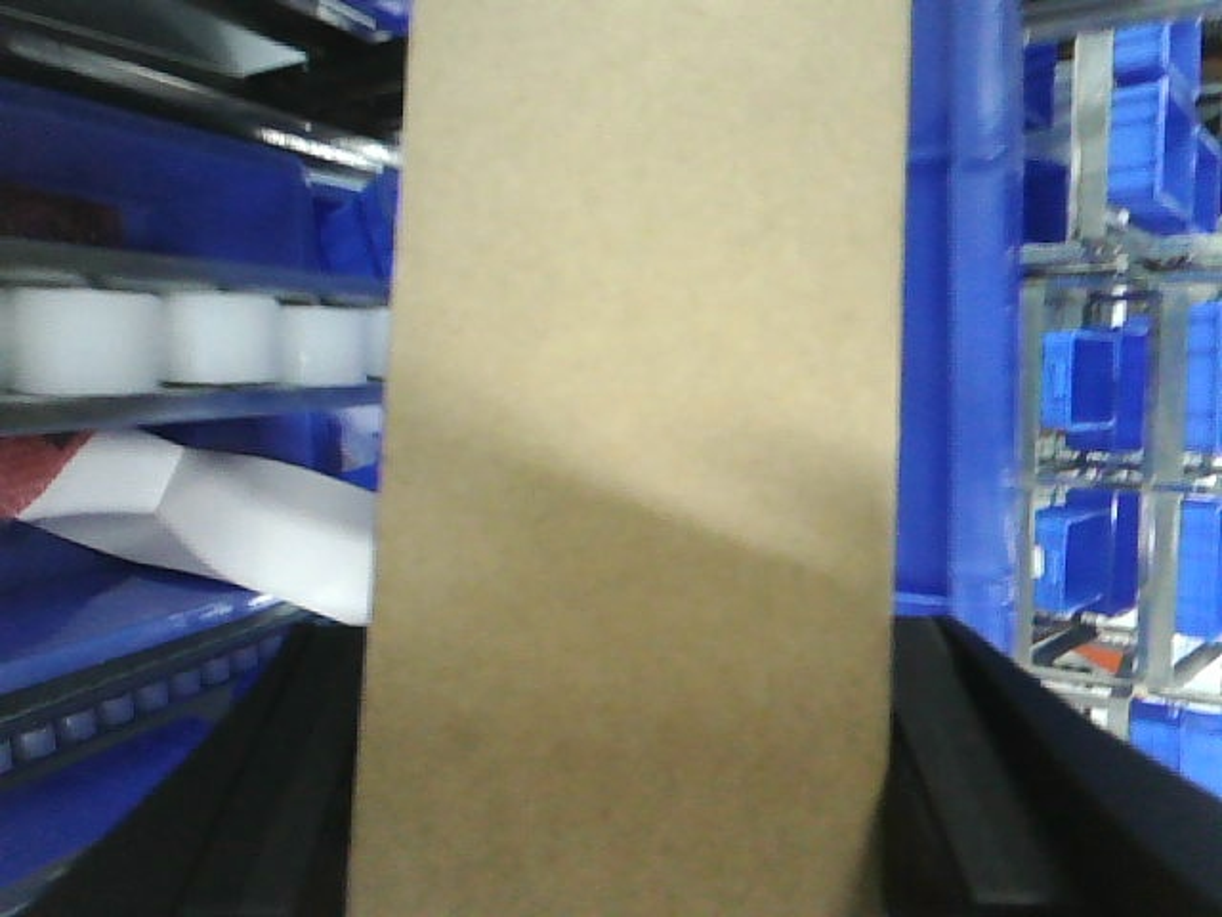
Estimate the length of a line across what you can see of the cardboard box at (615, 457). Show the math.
True span ~ 5.0 cm
Opposite edges: (386, 449), (895, 468)
Span in the image = sqrt((895 - 386)**2 + (468 - 449)**2) = 509 px
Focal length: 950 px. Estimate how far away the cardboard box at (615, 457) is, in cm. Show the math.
Distance = focal length * true span / span in the image = 950 * 5.0 / 509 = 9.3 cm
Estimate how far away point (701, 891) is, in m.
0.088
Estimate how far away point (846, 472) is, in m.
0.092
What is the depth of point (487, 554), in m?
0.092
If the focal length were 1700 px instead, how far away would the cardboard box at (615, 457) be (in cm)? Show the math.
Distance = focal length * true span / span in the image = 1700 * 5.0 / 509 = 16.7 cm
